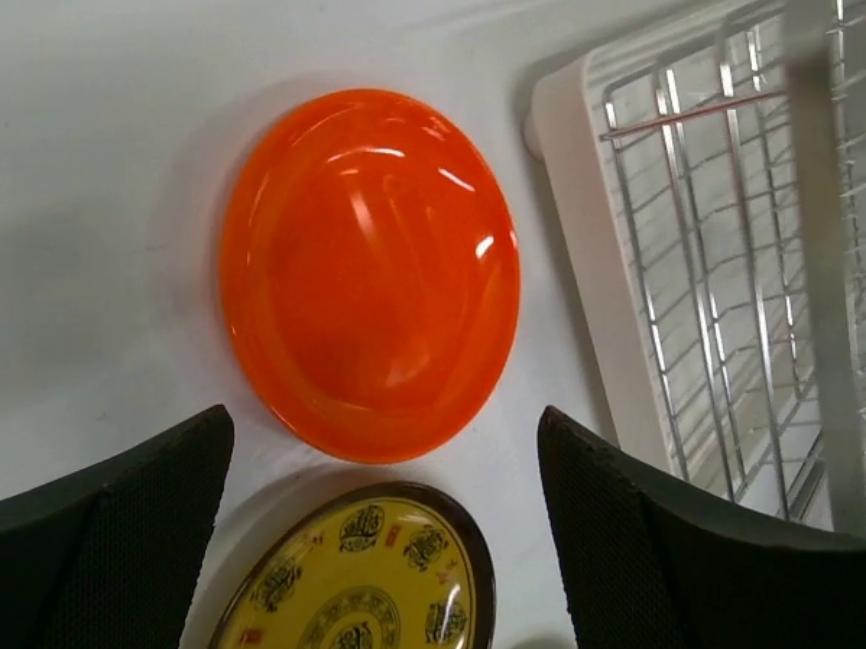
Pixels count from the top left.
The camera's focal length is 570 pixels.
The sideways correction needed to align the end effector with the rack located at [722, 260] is 0.231 metres right.
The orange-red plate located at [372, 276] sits 0.103 metres from the gripper's fingertips.
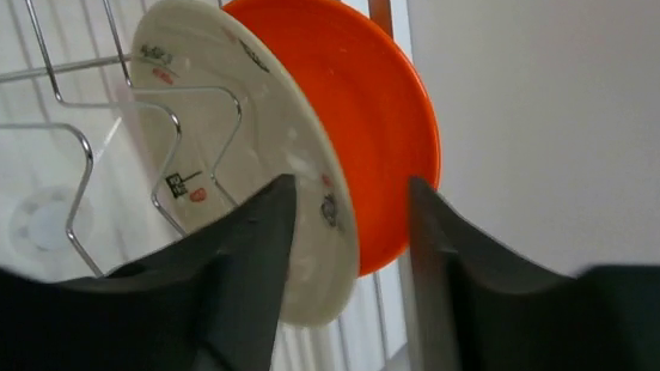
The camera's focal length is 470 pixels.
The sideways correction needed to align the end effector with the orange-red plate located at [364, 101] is 0.004 metres right.
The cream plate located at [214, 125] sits 0.079 metres from the gripper's fingertips.
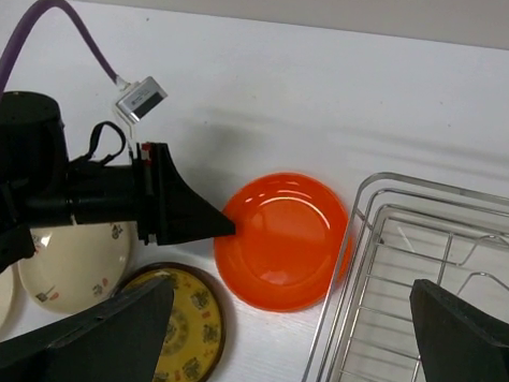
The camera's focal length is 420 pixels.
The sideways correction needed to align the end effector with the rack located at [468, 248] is 0.167 metres right.
